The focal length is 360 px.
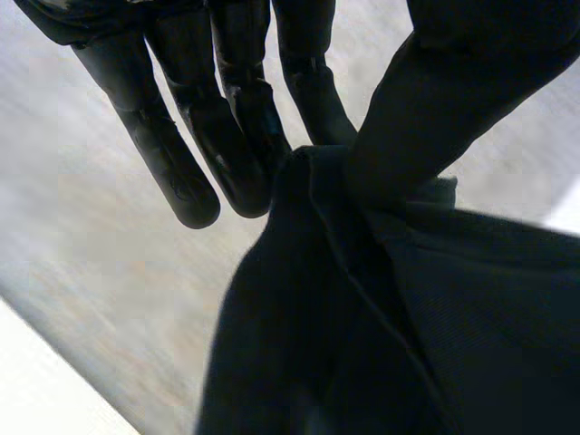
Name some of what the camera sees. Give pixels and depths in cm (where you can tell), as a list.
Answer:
- table (45, 389): 63.9 cm
- shorts (407, 318)

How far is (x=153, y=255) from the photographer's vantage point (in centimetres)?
74.9

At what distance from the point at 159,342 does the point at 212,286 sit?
15.5 centimetres

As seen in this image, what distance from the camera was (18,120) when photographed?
0.765 meters

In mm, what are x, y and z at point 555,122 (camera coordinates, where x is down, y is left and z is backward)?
(-236, -637, -850)

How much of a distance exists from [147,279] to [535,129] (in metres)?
0.955

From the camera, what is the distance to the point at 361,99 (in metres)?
0.824

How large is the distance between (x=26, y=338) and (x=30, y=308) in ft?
0.224

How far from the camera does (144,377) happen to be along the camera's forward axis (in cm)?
71.8

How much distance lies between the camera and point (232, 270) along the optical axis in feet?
2.478

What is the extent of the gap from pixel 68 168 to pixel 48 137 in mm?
83

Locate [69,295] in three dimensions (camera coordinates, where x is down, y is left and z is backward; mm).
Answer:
(156, 457, -728)

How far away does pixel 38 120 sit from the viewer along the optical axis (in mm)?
768

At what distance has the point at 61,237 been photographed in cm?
74.2

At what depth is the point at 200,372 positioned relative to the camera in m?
0.728
